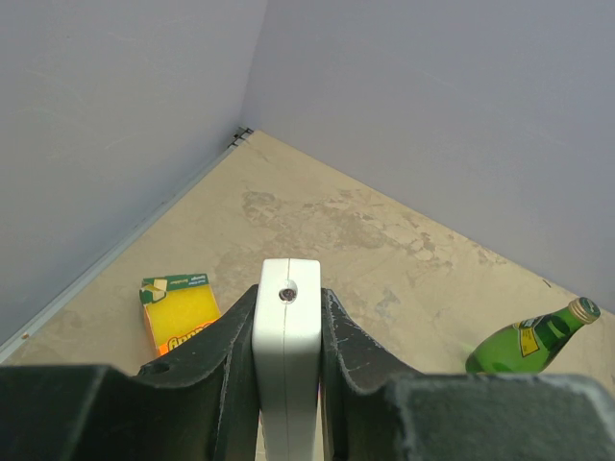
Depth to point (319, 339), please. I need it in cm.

10.5 cm

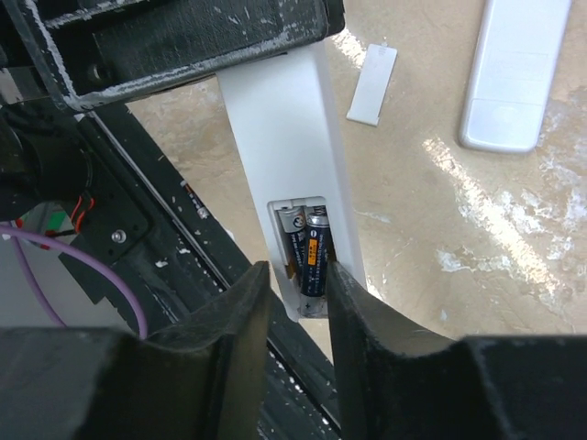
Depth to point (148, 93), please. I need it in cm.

11.3 cm

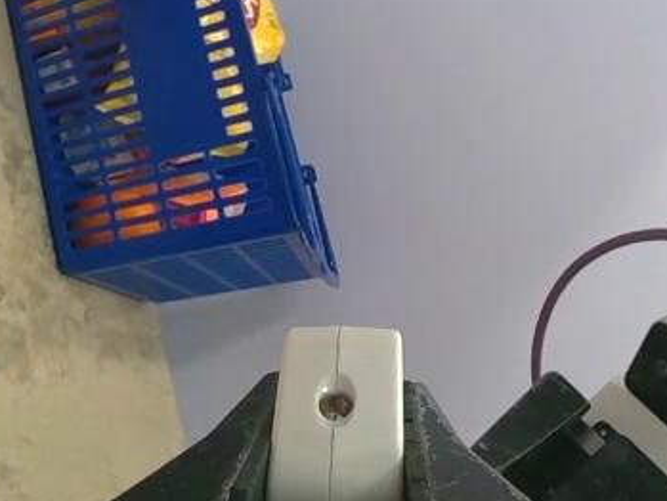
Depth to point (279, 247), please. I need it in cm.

62.5 cm

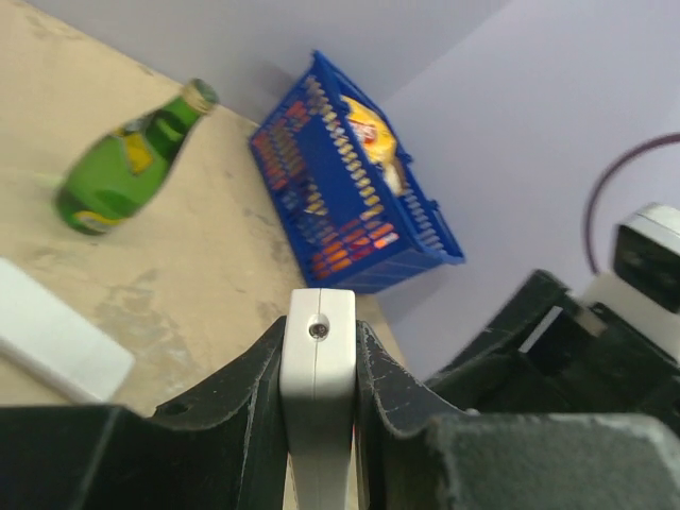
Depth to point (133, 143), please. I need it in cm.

34.1 cm

